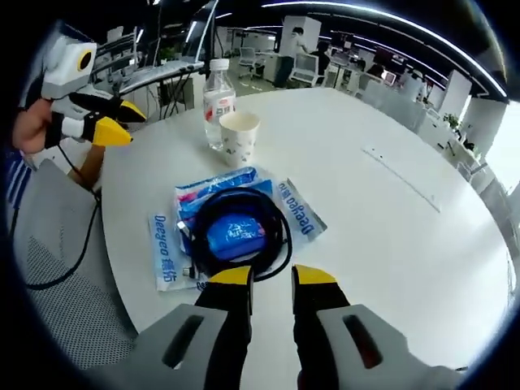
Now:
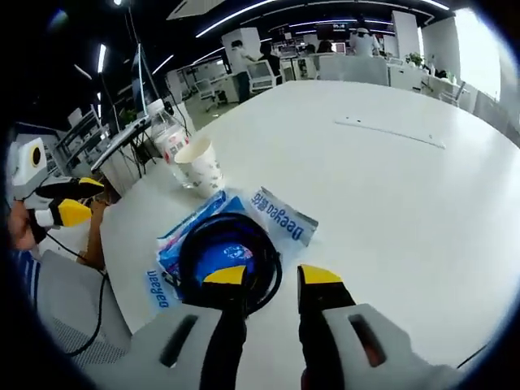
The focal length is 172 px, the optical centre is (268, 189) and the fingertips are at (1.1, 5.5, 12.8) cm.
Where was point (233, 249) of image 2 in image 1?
[248, 223]
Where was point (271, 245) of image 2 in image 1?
[286, 231]
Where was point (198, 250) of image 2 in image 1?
[217, 214]
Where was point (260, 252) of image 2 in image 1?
[272, 233]
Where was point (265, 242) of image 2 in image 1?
[278, 226]
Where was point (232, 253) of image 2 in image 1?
[247, 225]
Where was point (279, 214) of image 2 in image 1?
[298, 209]
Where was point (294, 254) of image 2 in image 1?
[300, 245]
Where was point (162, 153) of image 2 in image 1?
[202, 107]
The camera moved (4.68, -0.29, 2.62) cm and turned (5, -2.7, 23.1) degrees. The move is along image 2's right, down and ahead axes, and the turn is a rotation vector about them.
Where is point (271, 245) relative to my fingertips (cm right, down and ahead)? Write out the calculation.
Same point in image 1: (286, 231)
Lens distortion: small
Corrected for the turn = (286, 231) rotated by (-5, 2.7, -23.1) degrees = (313, 235)
Disparity in x = 313 − 271 = 42 px
Pixels from centre = 313 − 268 = 45 px
Depth = (focal length × move right − pixels from centre × move ahead) ÷ disparity = (172 × 4.68 − 45 × 2.62) ÷ 42 = (804.96 − 117.9) ÷ 42 = 687.06 ÷ 42 = 16.4 cm
Right of the camera ≈ 0.3 cm
Down from the camera ≈ 5.6 cm
Offset = (right, down, depth) − fingertips = (0.3, 5.6, 16.4) − (1.1, 5.5, 12.8) = (-0.8, 0.1, 3.6) cm
Between the fingers? no
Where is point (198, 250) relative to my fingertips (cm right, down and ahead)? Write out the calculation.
Same point in image 1: (217, 214)
Lens distortion: too large to triangulate
Depth by eye ≈ 16.9 cm
Right of the camera ≈ -7.7 cm
Down from the camera ≈ 6.7 cm
Offset = (right, down, depth) − fingertips = (-7.7, 6.7, 16.9) − (1.1, 5.5, 12.8) = (-8.8, 1.2, 4.1) cm
Between the fingers? no
